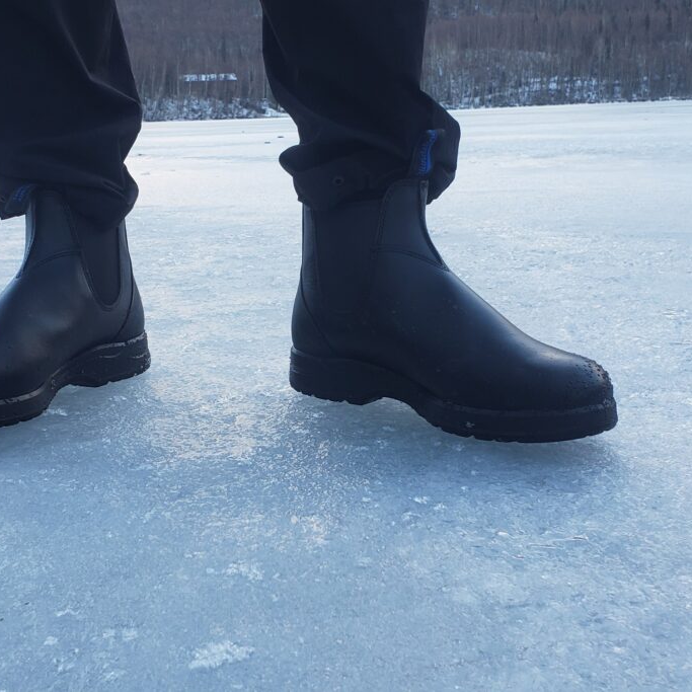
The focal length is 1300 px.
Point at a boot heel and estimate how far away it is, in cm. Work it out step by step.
Position in the image: (335, 379)
Edge pixels: (290, 370), (381, 387)
Apparent size = √((381 − 290)² + (387 − 370)²) = 93 px
Actual size ≈ 7.5 cm
Distance from the camera = focal length × actual size / apparent size = 1300 × 7.5 / 93 = 104.8 cm
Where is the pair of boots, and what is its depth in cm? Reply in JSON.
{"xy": [336, 334], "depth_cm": 105.3}
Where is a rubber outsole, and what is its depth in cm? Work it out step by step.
Position in the image: (440, 411)
Edge pixels: (290, 374), (608, 430)
Apparent size = √((608 − 290)² + (430 − 374)²) = 323 px
Actual size ≈ 24.5 cm
Distance from the camera = focal length × actual size / apparent size = 1300 × 24.5 / 323 = 98.6 cm
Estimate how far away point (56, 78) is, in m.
1.104
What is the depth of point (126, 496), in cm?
87.6
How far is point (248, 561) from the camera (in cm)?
79.1
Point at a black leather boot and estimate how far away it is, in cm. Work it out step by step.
Position in the image: (428, 332)
Edge pixels: (306, 257), (602, 432)
Apparent size = √((602 − 306)² + (432 − 257)²) = 344 px
Actual size ≈ 27.0 cm
Distance from the camera = focal length × actual size / apparent size = 1300 × 27.0 / 344 = 102.0 cm
